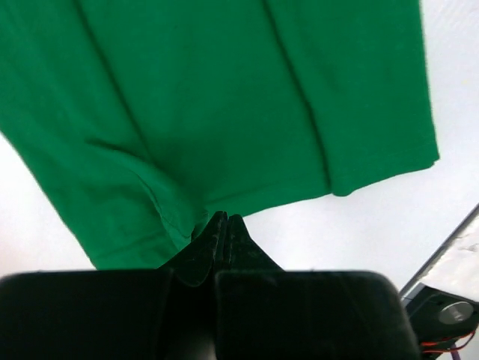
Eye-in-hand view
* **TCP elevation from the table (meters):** 0.055
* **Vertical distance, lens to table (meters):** 0.178
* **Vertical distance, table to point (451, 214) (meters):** 0.000
